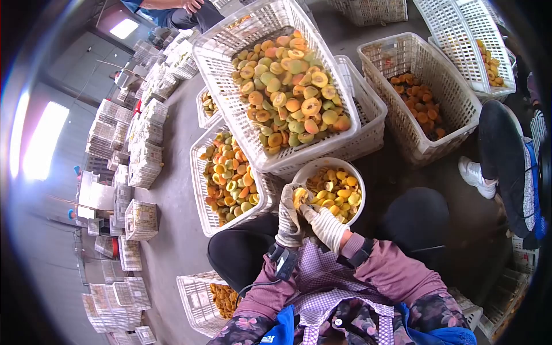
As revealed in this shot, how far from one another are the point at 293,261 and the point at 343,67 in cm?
75.4

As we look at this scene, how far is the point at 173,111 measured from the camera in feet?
6.223

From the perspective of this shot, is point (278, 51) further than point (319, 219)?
Yes

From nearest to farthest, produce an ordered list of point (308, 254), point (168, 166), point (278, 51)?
1. point (308, 254)
2. point (278, 51)
3. point (168, 166)

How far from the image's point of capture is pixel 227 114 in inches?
19.95

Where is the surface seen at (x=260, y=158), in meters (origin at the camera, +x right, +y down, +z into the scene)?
(-0.078, -0.061, 0.597)

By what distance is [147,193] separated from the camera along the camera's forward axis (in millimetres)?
1722

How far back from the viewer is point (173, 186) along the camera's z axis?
1.391 m

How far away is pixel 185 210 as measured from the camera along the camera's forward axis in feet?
4.054

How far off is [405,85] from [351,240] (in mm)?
855

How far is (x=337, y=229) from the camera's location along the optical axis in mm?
322

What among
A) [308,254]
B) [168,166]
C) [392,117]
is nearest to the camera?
[308,254]

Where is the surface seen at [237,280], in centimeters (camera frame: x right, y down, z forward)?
(-12.2, 27.2, 39.2)

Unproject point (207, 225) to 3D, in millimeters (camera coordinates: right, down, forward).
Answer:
(-342, 219, 716)

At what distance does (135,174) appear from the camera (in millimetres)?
1557

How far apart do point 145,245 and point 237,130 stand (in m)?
2.169

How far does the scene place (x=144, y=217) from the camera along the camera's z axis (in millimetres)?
1362

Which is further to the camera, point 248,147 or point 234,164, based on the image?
point 234,164

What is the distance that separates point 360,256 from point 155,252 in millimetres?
2022

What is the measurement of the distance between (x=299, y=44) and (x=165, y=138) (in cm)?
200.3

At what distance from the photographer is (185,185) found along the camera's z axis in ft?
4.266

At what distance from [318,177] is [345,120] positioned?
0.778 feet

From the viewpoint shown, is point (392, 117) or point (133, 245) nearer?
point (392, 117)
